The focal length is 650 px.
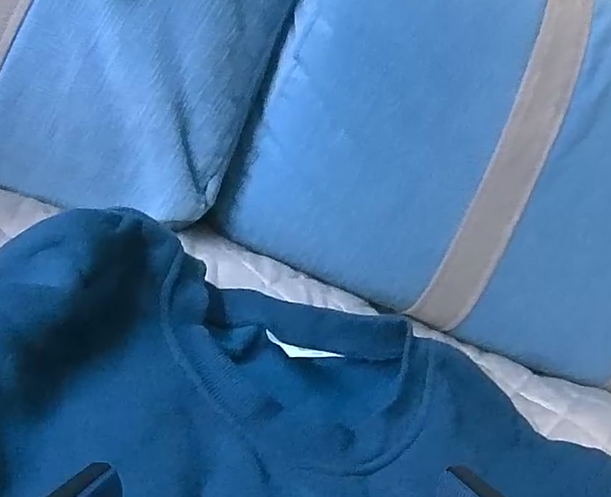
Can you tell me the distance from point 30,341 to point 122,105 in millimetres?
197

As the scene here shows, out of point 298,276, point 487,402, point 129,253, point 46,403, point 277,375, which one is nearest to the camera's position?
point 46,403

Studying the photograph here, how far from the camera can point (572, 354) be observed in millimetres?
516

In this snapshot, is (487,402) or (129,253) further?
(487,402)

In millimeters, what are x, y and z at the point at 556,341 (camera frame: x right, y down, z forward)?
(213, 74, 510)

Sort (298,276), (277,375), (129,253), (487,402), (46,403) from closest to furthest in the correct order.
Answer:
1. (46,403)
2. (129,253)
3. (277,375)
4. (487,402)
5. (298,276)

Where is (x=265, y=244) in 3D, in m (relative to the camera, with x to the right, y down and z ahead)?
(-0.029, -0.003, 0.465)

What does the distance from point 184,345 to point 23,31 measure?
224 mm

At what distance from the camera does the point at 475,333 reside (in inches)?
19.69

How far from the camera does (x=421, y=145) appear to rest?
45.0cm

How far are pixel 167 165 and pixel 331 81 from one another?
127 mm

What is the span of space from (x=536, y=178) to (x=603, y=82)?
0.343 ft

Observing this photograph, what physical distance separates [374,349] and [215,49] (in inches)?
8.53

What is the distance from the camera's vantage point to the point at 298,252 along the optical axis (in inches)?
18.33

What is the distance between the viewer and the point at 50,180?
0.402 m

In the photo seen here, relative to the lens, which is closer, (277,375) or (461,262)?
(277,375)

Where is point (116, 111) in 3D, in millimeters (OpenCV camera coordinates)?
(-119, -89, 390)

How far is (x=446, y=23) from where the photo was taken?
43.8 centimetres

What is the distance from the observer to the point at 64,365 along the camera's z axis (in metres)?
0.258

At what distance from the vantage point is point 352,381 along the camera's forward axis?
37.0cm

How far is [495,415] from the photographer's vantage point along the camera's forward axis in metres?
0.411

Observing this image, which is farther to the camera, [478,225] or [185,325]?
[478,225]

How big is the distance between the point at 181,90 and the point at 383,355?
21.0cm
